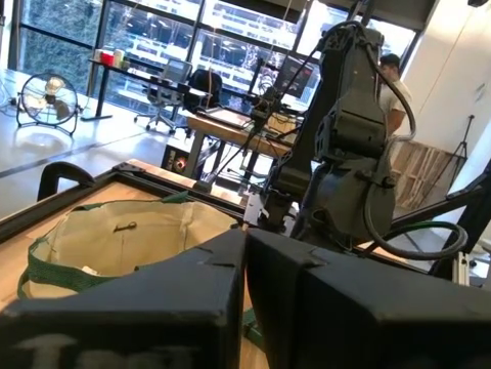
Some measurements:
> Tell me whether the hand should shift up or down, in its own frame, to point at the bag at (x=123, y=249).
Down
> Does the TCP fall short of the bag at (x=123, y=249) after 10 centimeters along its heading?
Yes
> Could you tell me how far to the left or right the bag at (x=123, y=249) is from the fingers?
Left 4.3 inches
